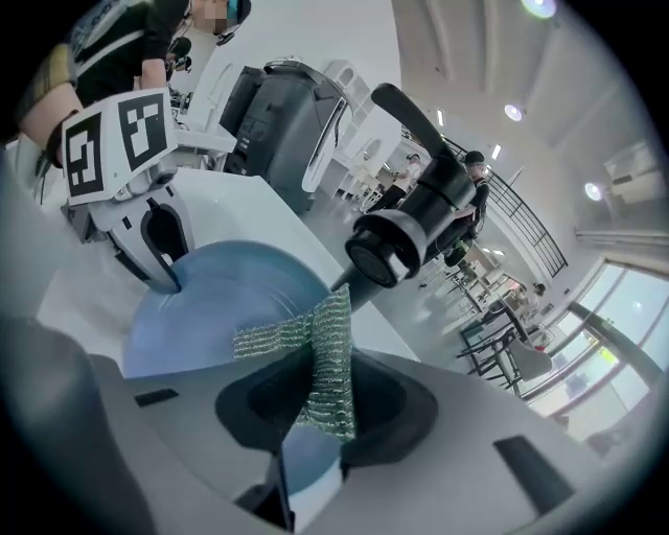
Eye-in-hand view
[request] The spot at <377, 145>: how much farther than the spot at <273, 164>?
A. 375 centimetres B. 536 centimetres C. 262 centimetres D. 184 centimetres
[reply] D.
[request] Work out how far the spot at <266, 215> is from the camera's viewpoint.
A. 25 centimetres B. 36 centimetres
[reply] A.
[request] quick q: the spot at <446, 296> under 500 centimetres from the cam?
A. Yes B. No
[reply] A.
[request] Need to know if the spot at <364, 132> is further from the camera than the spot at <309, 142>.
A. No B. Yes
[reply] B.
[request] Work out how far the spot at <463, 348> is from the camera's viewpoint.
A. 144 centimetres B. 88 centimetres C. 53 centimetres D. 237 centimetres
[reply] A.
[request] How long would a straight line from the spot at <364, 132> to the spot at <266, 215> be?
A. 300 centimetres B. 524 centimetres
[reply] A.
